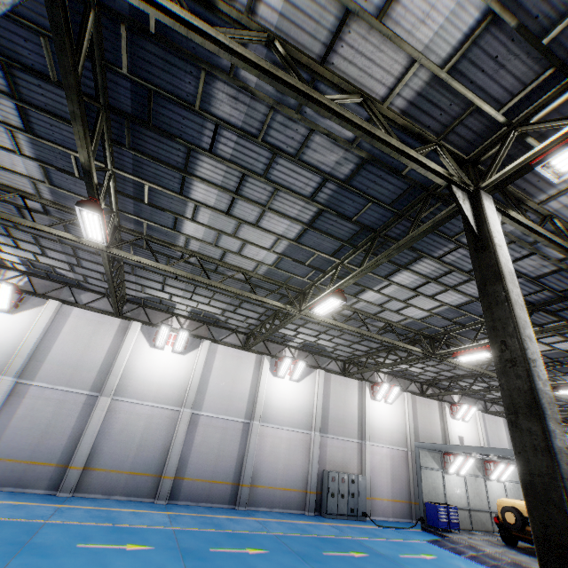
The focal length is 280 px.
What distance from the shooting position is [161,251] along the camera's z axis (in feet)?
37.2

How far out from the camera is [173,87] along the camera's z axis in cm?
579

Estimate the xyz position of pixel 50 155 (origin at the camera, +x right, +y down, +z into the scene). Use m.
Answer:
(-6.44, -3.53, 7.82)

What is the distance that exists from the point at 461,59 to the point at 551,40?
48.4 inches

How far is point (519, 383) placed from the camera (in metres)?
3.85

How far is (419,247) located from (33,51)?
1038cm

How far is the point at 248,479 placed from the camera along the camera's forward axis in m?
15.2

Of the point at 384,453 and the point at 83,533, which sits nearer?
the point at 83,533

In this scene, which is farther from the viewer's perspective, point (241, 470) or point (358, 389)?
point (358, 389)

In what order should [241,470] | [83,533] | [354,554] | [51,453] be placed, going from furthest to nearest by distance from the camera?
[241,470] → [51,453] → [354,554] → [83,533]

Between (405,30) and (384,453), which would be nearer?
(405,30)

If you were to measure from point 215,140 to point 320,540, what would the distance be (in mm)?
15095

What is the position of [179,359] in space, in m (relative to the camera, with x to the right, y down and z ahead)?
(-5.98, 4.35, 16.30)

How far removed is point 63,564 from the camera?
679cm

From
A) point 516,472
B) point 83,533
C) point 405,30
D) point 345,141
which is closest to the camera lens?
point 405,30

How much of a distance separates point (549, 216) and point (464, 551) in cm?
1546

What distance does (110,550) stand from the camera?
7.89 meters

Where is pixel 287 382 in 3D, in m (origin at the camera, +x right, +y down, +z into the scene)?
(0.20, 6.43, 18.45)

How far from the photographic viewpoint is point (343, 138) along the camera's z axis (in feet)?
20.4

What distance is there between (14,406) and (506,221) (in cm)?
1929

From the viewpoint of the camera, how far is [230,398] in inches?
654

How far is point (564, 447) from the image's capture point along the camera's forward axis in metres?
3.48

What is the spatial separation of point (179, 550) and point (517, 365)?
10528 mm
